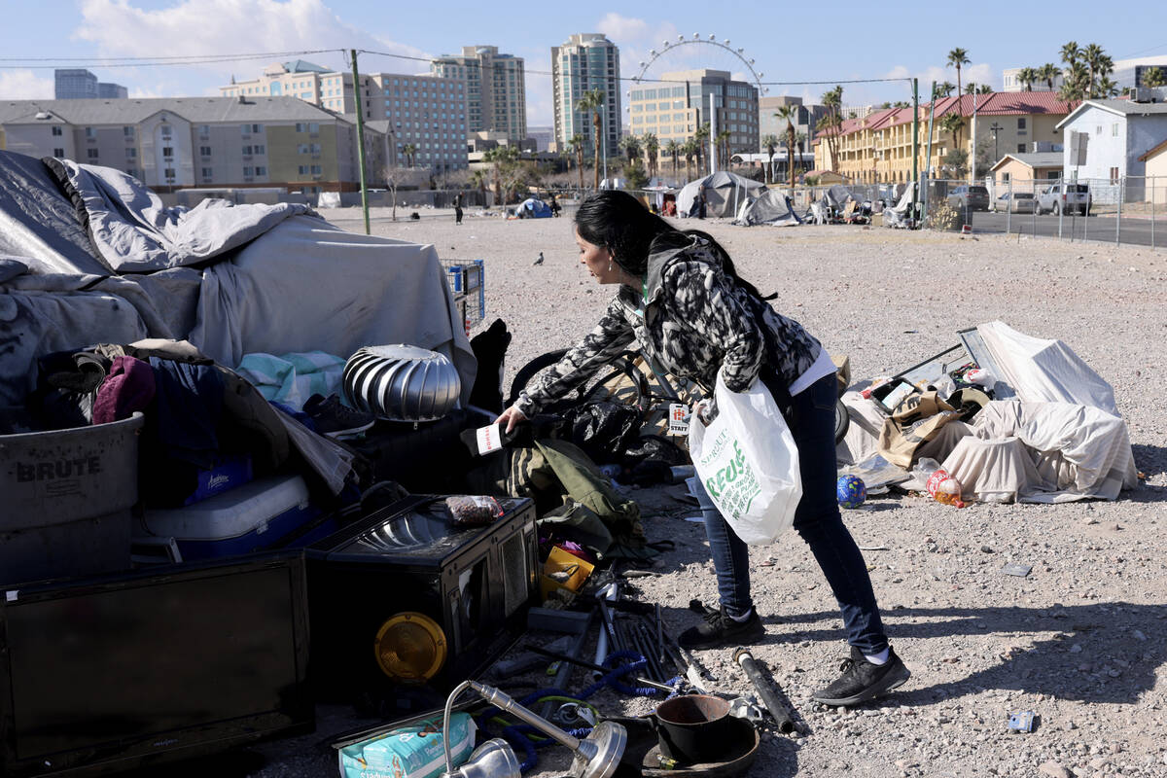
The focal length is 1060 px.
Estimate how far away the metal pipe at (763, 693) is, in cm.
367.8
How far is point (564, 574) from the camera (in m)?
4.71
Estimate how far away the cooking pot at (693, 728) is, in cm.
325.2
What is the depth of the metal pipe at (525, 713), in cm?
302.9
